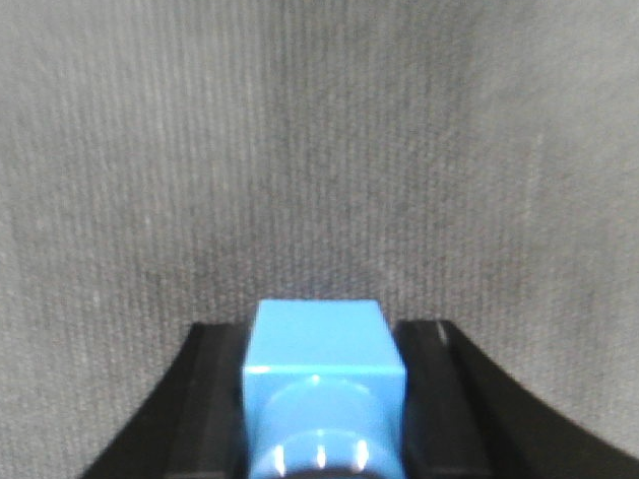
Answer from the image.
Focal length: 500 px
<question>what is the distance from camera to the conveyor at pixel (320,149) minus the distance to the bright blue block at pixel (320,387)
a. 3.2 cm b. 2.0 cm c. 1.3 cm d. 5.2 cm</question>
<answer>d</answer>
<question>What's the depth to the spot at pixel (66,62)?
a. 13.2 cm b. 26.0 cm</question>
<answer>a</answer>
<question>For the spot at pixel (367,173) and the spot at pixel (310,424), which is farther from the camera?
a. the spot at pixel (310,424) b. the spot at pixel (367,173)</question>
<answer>b</answer>
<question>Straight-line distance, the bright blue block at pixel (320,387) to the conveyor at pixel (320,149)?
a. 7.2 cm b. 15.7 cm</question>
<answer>a</answer>
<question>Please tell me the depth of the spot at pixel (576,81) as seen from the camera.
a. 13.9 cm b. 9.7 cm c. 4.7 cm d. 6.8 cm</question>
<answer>a</answer>
